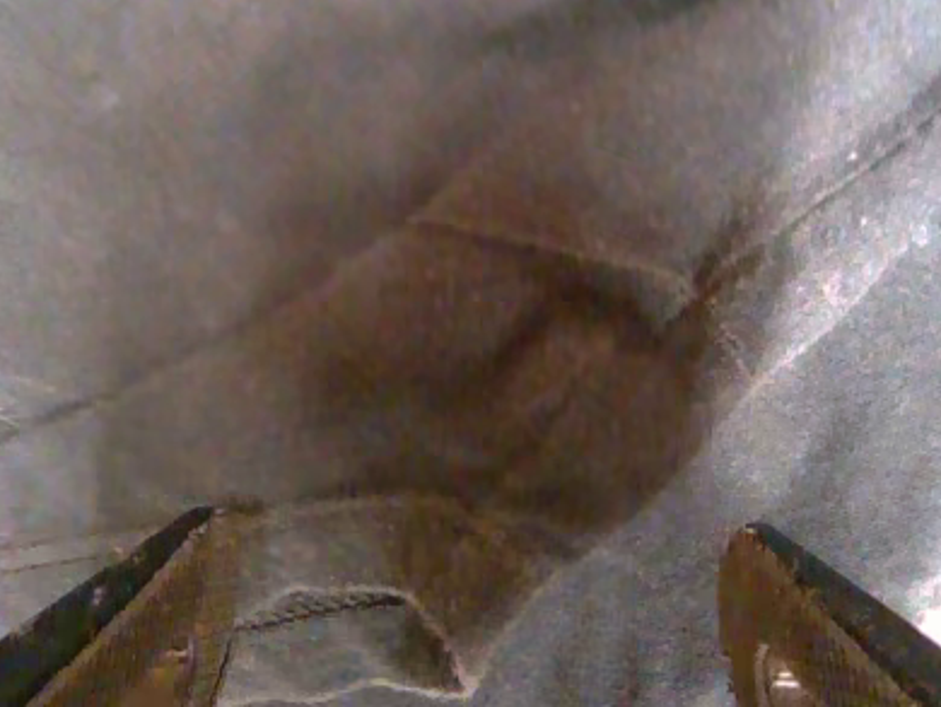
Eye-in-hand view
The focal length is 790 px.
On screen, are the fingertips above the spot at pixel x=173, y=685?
Yes.
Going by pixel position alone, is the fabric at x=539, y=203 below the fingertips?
No.
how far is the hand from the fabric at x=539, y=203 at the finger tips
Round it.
The gap is 0.05 metres.
